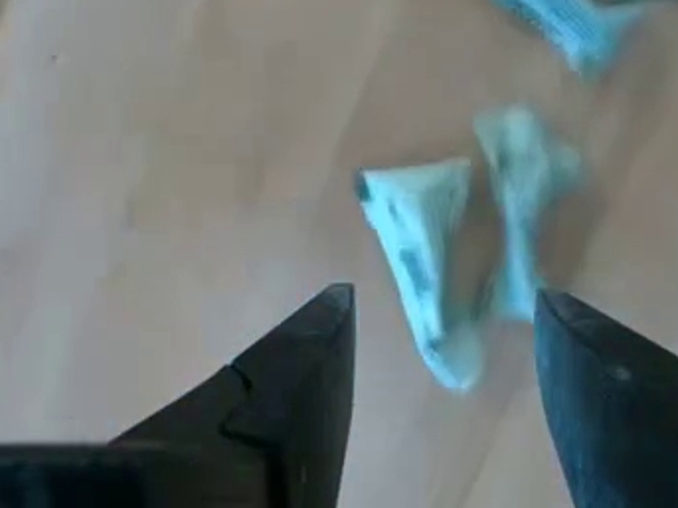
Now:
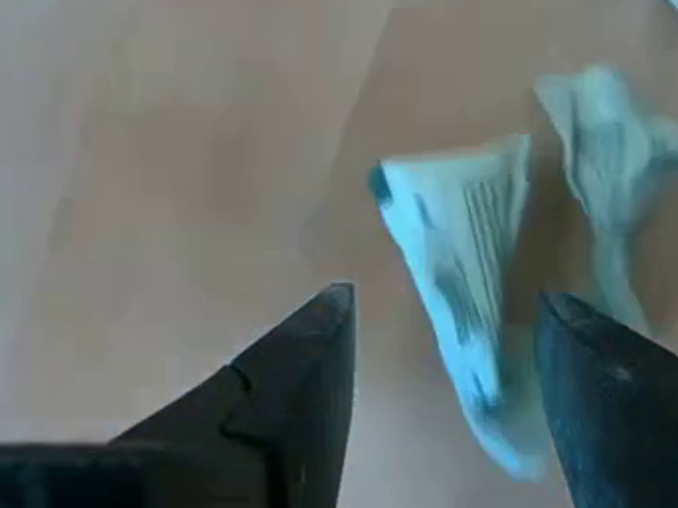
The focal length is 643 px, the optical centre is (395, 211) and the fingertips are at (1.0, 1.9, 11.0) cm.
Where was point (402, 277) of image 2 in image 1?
[377, 253]
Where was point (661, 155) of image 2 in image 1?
[557, 173]
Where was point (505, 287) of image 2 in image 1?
[448, 260]
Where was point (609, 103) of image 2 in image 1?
[525, 136]
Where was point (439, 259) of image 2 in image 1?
[404, 242]
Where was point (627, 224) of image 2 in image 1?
[534, 218]
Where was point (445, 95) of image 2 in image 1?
[409, 128]
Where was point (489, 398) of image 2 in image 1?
[434, 336]
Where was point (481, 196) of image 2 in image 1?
[433, 200]
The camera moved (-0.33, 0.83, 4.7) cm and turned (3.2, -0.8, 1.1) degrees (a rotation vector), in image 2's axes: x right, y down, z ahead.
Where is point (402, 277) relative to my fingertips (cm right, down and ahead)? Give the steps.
Match in image 1: (377, 253)
Lens distortion: small
Without the rotation = (377, 253) rotated by (-3.2, 0.8, -1.1) degrees = (387, 289)
Parallax in x = 387 - 402 = -15 px
Pixels from centre = 387 - 395 = -8 px
Depth = (focal length * move right - pixels from centre * move ahead) / parallax = (643 * (-0.33) - (-8) * 4.7) / (-15) = (-212.19 - (-37.6)) / (-15) = -174.59 / (-15) = 11.6 cm
Right of the camera = (x - centre x) * depth / focal length = (402 - 395) * 11.6 / 643 = 0.1 cm
Down from the camera = (y - centre y) * depth / focal length = (277 - 211) * 11.6 / 643 = 1.2 cm
From the fingertips = (right, down, depth) - fingertips = (0.1, 1.2, 11.6) - (1.0, 1.9, 11.0) = (-0.9, -0.7, 0.6) cm
Between the fingers? maybe
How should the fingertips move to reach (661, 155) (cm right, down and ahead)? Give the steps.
Match in image 1: (557, 173)
Lens distortion: small
Without the rotation = (557, 173) rotated by (-3.2, 0.8, -1.1) degrees = (566, 206)
Parallax in x = 566 - 661 = -95 px
Pixels from centre = 566 - 395 = 171 px
Depth = (focal length * move right - pixels from centre * move ahead) / parallax = (643 * (-0.33) - 171 * 4.7) / (-95) = (-212.19 - 803.7) / (-95) = -1015.89 / (-95) = 10.7 cm
Right of the camera = (x - centre x) * depth / focal length = (661 - 395) * 10.7 / 643 = 4.4 cm
Down from the camera = (y - centre y) * depth / focal length = (155 - 211) * 10.7 / 643 = -0.9 cm
From the fingertips = (right, down, depth) - fingertips = (4.4, -0.9, 10.7) - (1.0, 1.9, 11.0) = (3.4, -2.8, -0.3) cm
Between the fingers? no
